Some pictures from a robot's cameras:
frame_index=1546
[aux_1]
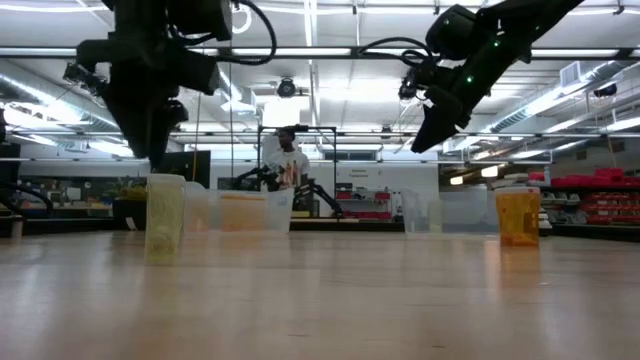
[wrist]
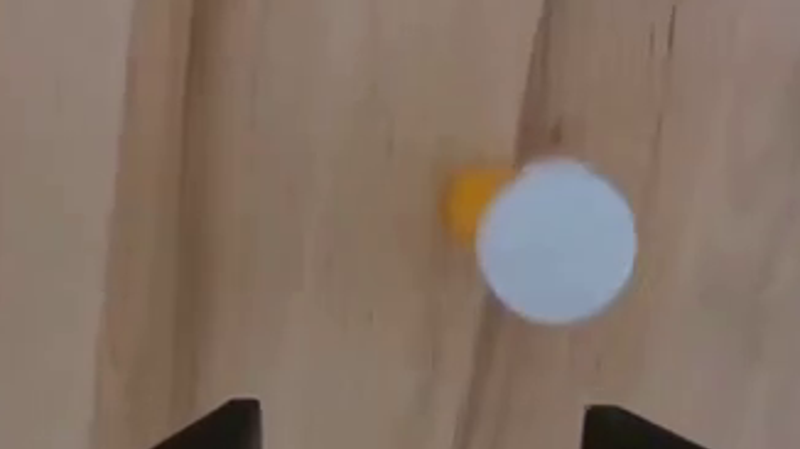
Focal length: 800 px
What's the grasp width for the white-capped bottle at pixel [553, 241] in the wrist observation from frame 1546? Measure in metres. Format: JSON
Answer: {"result_m": 0.03}
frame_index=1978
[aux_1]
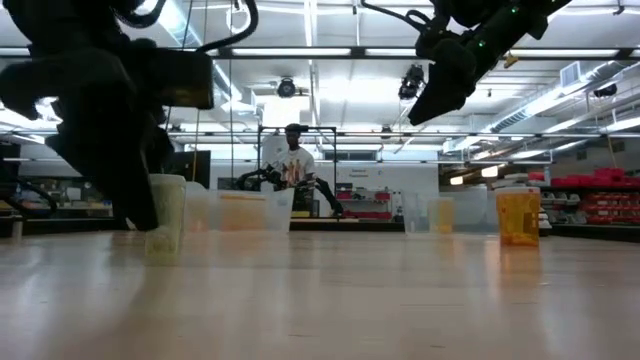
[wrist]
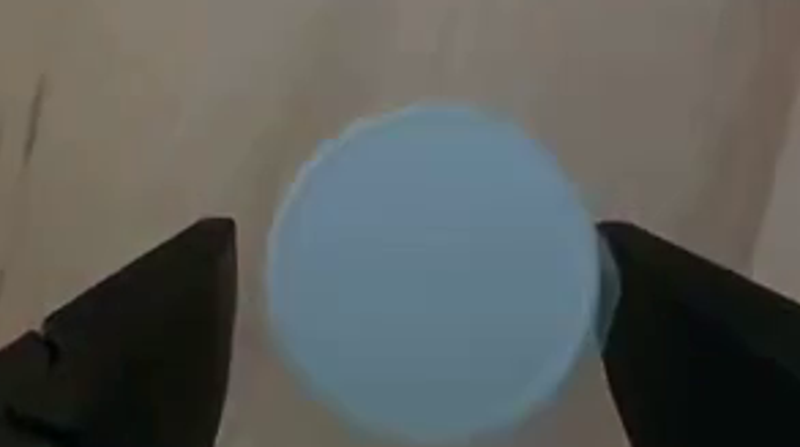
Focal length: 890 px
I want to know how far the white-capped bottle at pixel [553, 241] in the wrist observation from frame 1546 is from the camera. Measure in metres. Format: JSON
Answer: {"result_m": 0.13}
